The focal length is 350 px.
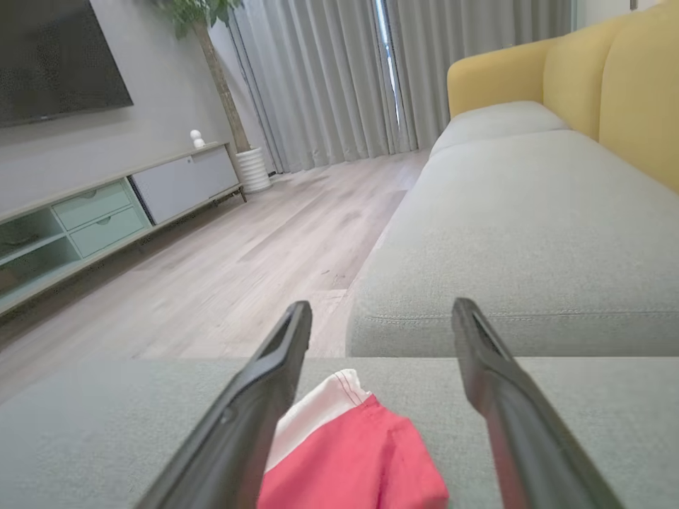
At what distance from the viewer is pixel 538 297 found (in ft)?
1.31

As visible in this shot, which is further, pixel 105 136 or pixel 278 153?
pixel 278 153

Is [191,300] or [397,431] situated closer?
[397,431]

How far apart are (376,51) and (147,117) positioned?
6.441 ft

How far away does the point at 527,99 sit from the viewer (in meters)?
2.15

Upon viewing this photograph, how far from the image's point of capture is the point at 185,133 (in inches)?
117.06

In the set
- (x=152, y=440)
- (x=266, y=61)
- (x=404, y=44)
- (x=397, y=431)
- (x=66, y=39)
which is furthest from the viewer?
(x=266, y=61)

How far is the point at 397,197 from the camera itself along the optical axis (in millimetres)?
2115

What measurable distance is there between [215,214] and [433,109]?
83.84 inches

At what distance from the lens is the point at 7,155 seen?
1929mm

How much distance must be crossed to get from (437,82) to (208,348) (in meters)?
2.98

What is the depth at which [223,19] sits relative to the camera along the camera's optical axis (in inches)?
112.38

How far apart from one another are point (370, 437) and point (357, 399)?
0.132ft

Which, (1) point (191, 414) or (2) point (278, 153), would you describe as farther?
(2) point (278, 153)

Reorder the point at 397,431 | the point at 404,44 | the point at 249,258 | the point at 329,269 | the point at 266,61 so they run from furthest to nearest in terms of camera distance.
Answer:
the point at 266,61 → the point at 404,44 → the point at 249,258 → the point at 329,269 → the point at 397,431

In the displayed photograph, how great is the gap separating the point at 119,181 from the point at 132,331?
1073 millimetres

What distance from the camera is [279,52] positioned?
351.6cm

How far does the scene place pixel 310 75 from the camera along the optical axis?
3510mm

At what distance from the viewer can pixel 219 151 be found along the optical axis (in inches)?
111.25

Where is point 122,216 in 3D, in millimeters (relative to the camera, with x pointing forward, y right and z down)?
(2088, -1211, -207)

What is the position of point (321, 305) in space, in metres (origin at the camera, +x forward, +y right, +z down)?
(1.193, -0.060, 0.176)

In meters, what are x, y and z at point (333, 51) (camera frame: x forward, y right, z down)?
(3.339, -0.046, -1.858)

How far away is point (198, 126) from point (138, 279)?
1658mm
